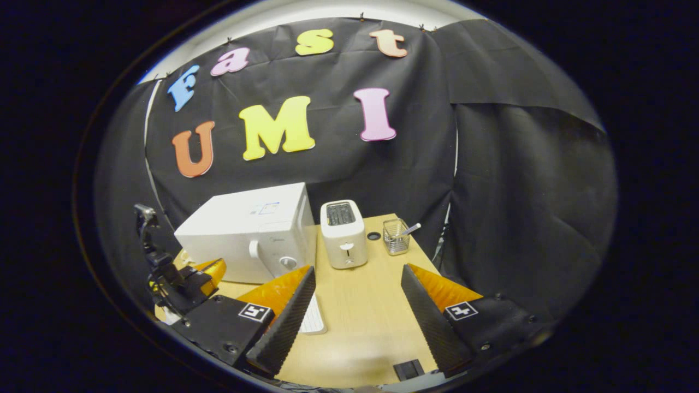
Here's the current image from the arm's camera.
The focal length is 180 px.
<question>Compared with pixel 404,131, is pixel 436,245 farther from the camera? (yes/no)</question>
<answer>yes</answer>
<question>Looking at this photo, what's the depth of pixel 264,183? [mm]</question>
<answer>768 mm</answer>
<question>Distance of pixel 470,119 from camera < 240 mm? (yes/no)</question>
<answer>no</answer>
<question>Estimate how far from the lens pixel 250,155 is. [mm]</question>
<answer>700 mm</answer>
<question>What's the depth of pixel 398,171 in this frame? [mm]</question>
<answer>852 mm</answer>
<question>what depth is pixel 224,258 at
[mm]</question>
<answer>369 mm</answer>
